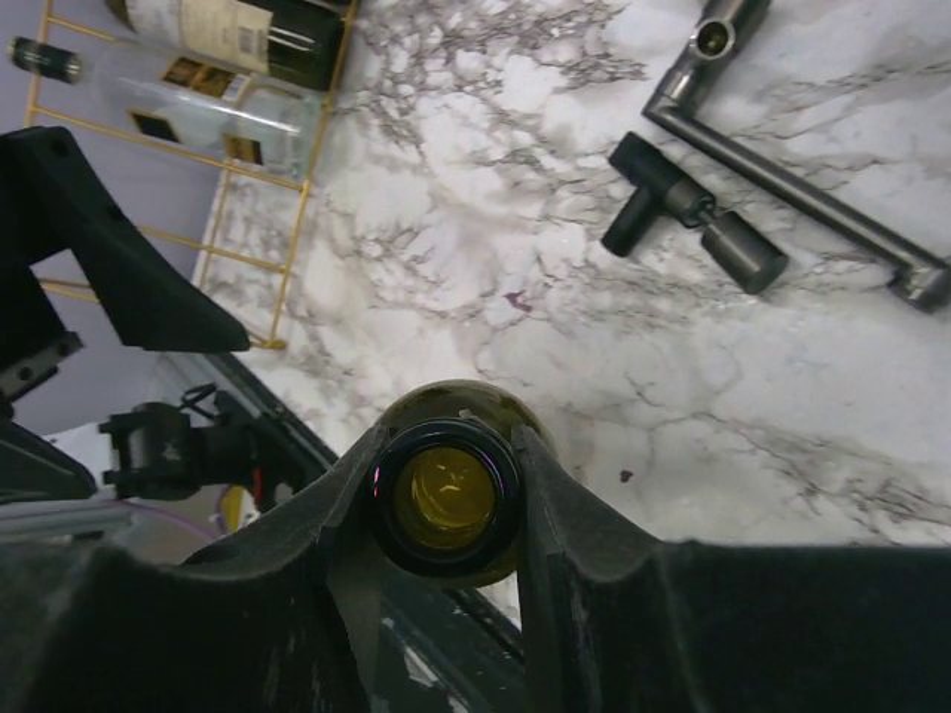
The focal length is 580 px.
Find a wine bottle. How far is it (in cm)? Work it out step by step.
Location: (153, 92)
Edges: (149, 137), (174, 53)
Size in pixels = √((174 − 149)² + (137 − 53)²) = 88 px
Real size ≈ 8.1 cm
Depth = focal length × real size / size in pixels = 580 × 8.1 / 88 = 53.4 cm
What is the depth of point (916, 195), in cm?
28.0
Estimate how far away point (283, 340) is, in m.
0.627
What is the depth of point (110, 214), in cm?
25.2
